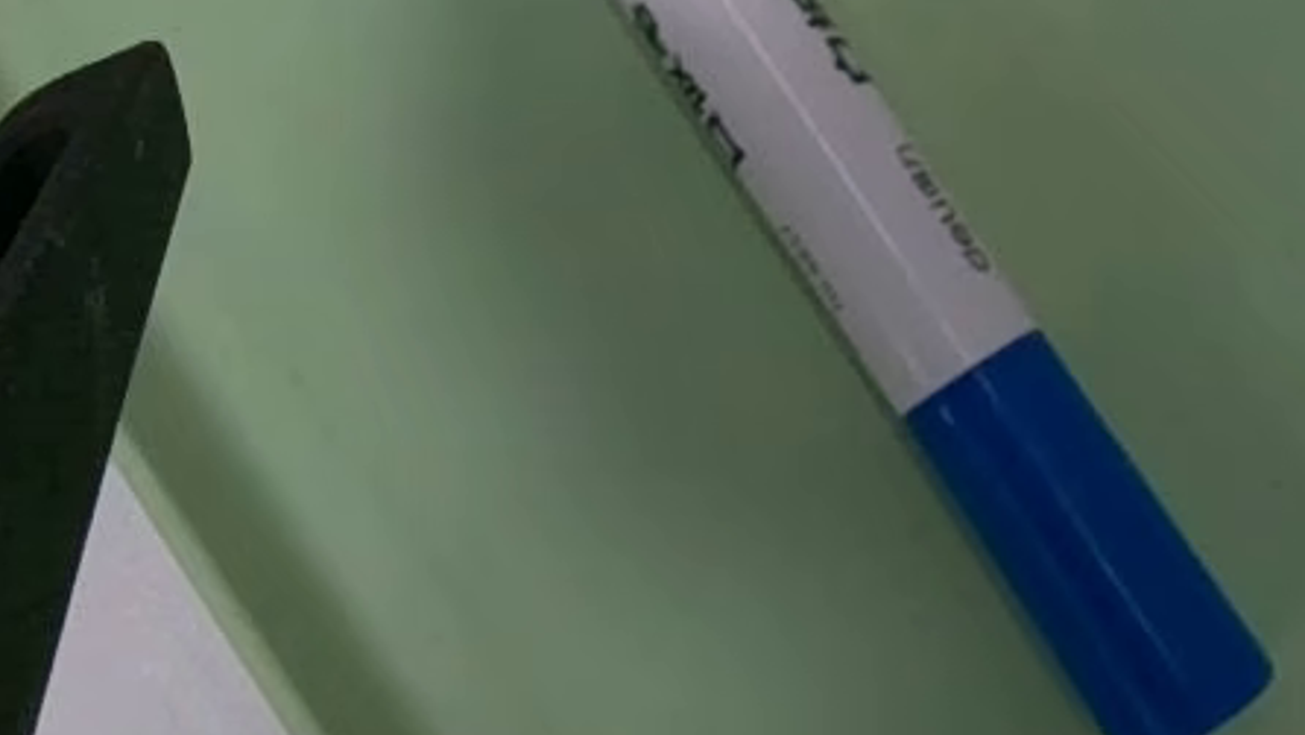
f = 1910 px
Find a blue cap and give the pixel.
Answer:
(x=1089, y=549)
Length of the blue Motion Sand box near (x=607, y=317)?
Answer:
I don't see a blue Motion Sand box.
